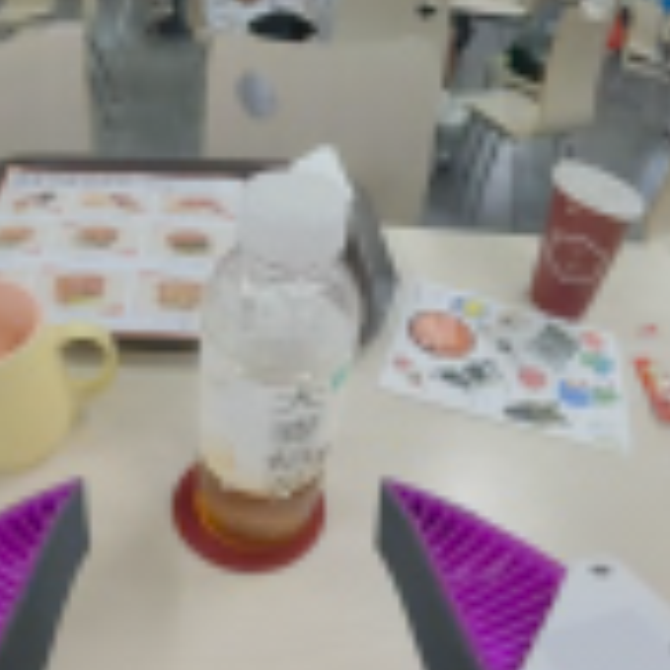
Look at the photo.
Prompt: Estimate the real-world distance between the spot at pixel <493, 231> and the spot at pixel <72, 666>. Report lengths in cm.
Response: approximately 240.7 cm

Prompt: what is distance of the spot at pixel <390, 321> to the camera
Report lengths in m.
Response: approximately 0.505 m

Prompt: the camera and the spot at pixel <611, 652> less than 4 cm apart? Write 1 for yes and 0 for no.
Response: 0

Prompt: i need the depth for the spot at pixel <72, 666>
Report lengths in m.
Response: approximately 0.252 m

